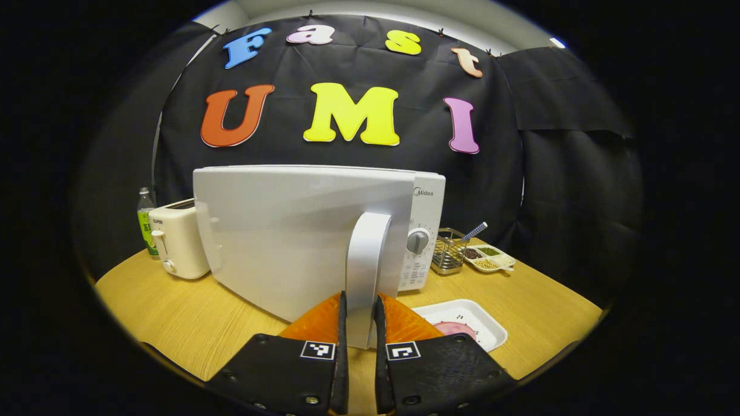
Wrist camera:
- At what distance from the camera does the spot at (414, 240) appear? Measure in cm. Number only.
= 29.0
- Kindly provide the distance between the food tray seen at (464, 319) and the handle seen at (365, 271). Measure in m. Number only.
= 0.276
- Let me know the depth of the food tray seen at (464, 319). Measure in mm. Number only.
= 247
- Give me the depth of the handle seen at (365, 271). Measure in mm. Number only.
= 109
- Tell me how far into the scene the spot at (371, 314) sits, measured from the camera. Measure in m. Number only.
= 0.118
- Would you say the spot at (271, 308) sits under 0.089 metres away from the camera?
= No.
